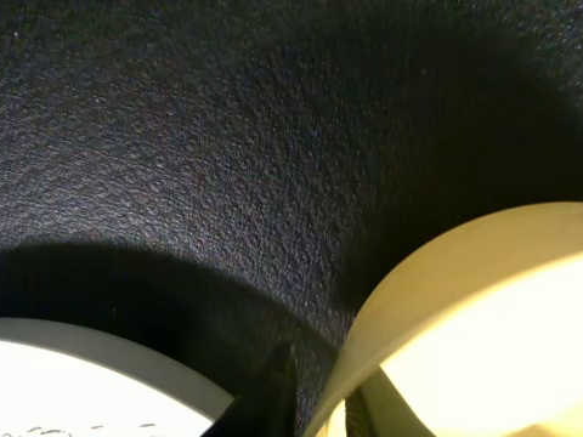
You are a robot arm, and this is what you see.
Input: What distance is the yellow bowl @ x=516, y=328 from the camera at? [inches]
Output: 3.8
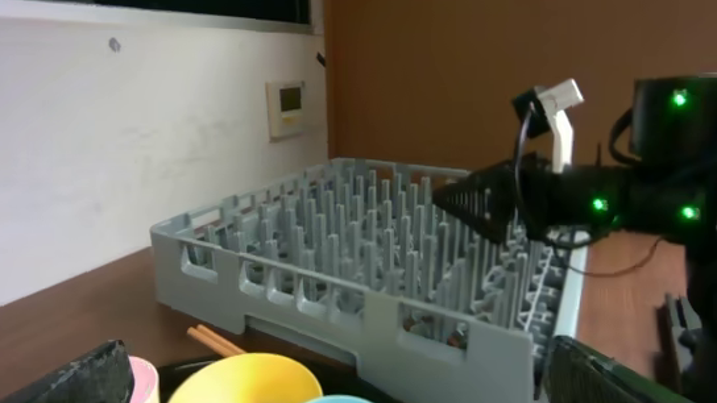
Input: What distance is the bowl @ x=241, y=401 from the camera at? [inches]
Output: 14.3
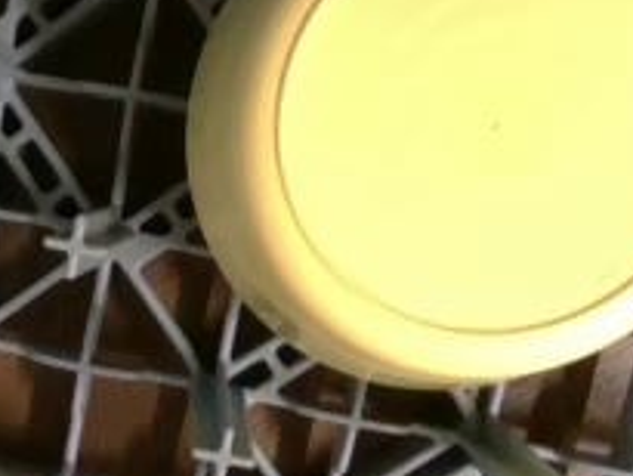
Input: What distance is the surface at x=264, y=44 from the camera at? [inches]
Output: 8.1
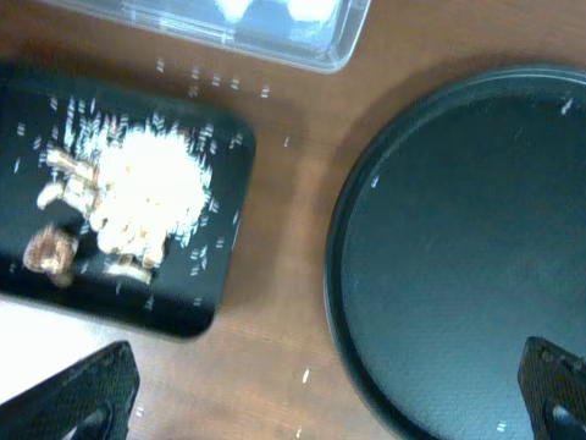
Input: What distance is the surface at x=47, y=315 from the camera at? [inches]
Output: 14.9
